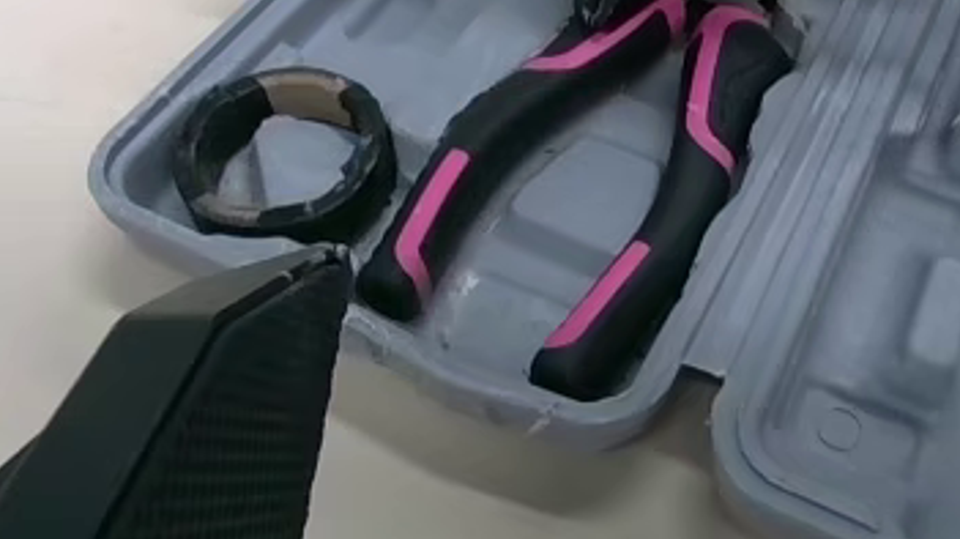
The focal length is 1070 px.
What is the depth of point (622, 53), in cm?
22.4
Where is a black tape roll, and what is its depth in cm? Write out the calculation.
Position in the image: (228, 119)
Edge pixels: (173, 155), (392, 155)
Apparent size = 392 - 173 = 219 px
Actual size: about 4.2 cm
Distance from the camera = focal length * actual size / apparent size = 1070 * 4.2 / 219 = 20.5 cm
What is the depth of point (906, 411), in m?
0.182
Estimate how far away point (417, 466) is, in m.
0.182
